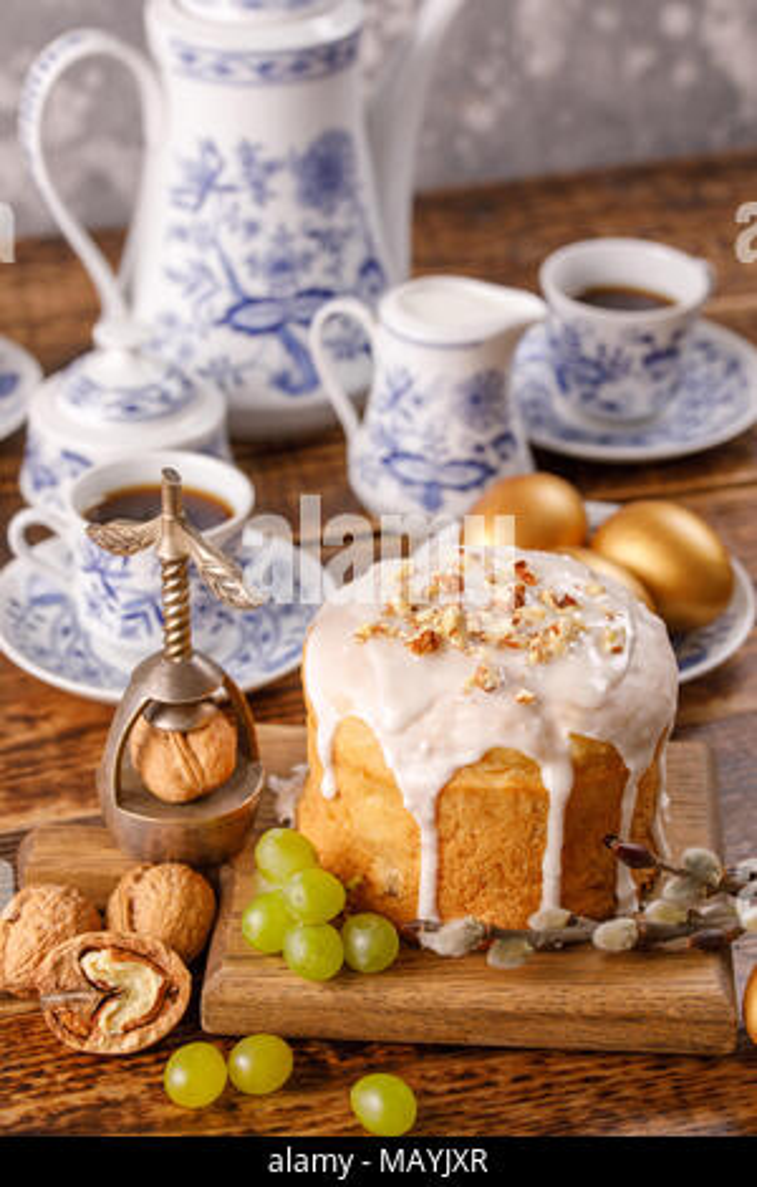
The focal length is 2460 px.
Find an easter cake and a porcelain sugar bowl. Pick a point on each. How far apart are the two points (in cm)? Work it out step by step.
Easter cake: pixel (485, 733), depth ≈ 78.2 cm
Porcelain sugar bowl: pixel (114, 412), depth ≈ 98.8 cm
Offset across the image ≈ 18.2 cm
Depth offset = 98.8 - 78.2 = 20.6 cm
Distance = √(offset across the image² + depth offset²) = √(18.2² + 20.6²) = 27.5 cm
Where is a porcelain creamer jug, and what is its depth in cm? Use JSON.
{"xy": [432, 395], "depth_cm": 99.3}
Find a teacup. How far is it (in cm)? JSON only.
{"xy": [129, 577], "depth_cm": 92.0}
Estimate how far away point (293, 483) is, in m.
1.053
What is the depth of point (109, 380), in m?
0.993
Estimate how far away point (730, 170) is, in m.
1.317
